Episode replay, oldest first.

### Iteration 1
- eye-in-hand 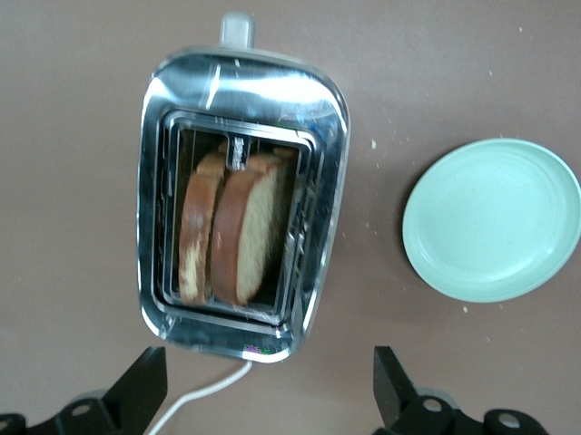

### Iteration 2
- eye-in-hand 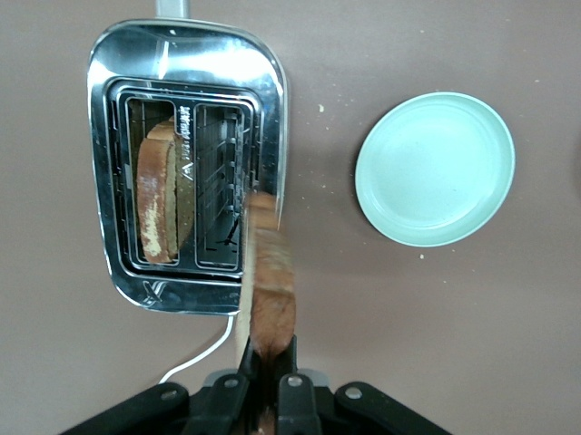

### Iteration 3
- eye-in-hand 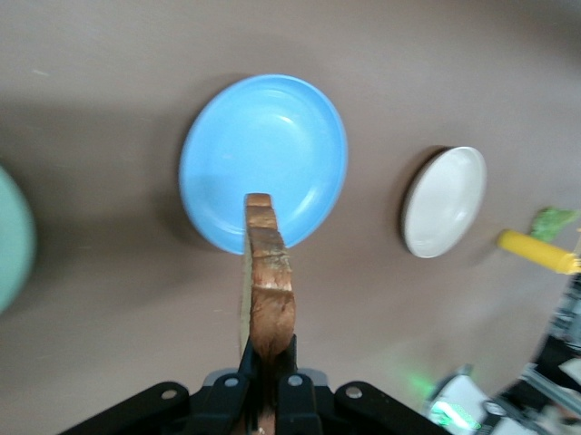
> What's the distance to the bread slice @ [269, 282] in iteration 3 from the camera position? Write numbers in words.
fourteen centimetres
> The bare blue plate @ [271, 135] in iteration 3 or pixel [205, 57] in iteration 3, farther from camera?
the bare blue plate @ [271, 135] in iteration 3
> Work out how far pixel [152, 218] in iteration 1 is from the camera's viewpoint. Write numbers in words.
twenty-seven centimetres
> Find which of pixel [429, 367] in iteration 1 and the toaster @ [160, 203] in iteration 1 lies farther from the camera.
pixel [429, 367] in iteration 1
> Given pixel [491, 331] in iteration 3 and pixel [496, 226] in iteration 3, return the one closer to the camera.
pixel [496, 226] in iteration 3
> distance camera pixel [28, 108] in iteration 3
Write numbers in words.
twenty-seven centimetres
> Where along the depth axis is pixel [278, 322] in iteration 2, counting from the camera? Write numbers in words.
thirteen centimetres
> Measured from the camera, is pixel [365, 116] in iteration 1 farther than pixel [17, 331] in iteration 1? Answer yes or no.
no
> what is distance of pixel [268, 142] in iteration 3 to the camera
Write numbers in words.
thirty-eight centimetres
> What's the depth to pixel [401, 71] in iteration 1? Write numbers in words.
thirty-nine centimetres
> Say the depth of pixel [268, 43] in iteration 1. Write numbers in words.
thirty-nine centimetres
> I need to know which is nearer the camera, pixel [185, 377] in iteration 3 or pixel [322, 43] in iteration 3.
pixel [322, 43] in iteration 3
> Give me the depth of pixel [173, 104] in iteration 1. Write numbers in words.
twenty-four centimetres
